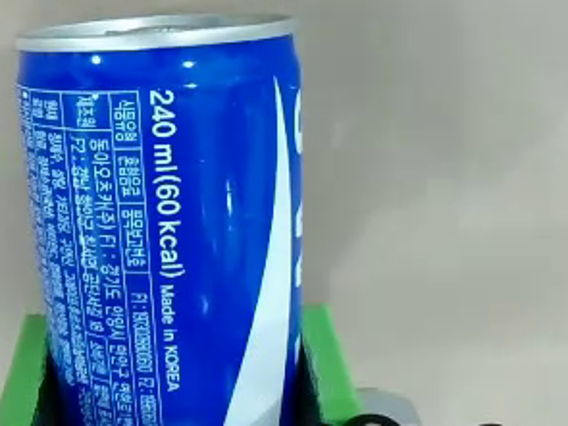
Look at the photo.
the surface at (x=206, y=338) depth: 0.115 m
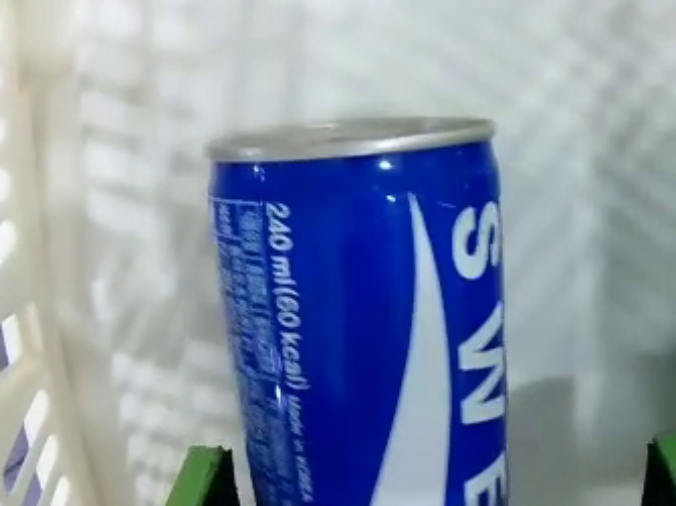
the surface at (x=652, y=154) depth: 0.148 m
